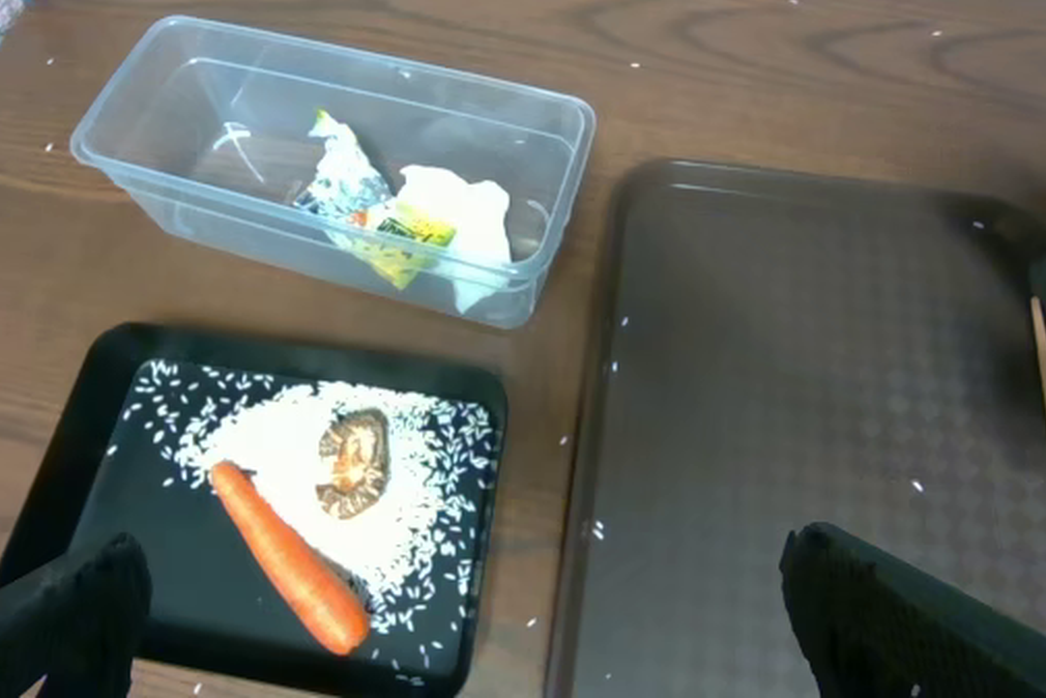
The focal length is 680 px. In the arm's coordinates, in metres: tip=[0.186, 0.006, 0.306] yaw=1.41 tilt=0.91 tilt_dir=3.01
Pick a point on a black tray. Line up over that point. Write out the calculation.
Black tray: pixel (224, 628)
Spot straight below the gripper: (485, 627)
Error right in the picture ≈ -0.149 m
Error up in the picture ≈ -0.003 m
Picture right, in the arm's axes = (cos(yaw), sin(yaw)) = (cos(1.41), sin(1.41)) = (0.160, 0.987)
Picture up, in the arm's axes = (-sin(yaw), cos(yaw)) = (-0.987, 0.160)
Move = error right × picture right + error up × picture up = -0.149 × (0.160, 0.987) + (-0.003) × (-0.987, 0.160) = (-0.021, -0.148) m
Goal = tip + move = (0.186, 0.006) + (-0.021, -0.148) = (0.165, -0.142) m
Distance to move = √((-0.021)² + (-0.148)²) = 0.149 m
Lined up before moving (within 0.02 m)? 0.149 ≥ 0.02, so no
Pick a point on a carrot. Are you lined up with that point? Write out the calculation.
Carrot: pixel (311, 587)
Spot straight below the gripper: (485, 627)
Error right in the picture ≈ -0.095 m
Error up in the picture ≈ 0.019 m
Picture right, in the arm's axes = (cos(yaw), sin(yaw)) = (cos(1.41), sin(1.41)) = (0.160, 0.987)
Picture up, in the arm's axes = (-sin(yaw), cos(yaw)) = (-0.987, 0.160)
Move = error right × picture right + error up × picture up = -0.095 × (0.160, 0.987) + 0.019 × (-0.987, 0.160) = (-0.034, -0.091) m
Goal = tip + move = (0.186, 0.006) + (-0.034, -0.091) = (0.152, -0.085) m
Distance to move = √((-0.034)² + (-0.091)²) = 0.097 m
Lined up (within 0.02 m)? 0.097 ≥ 0.02, so no
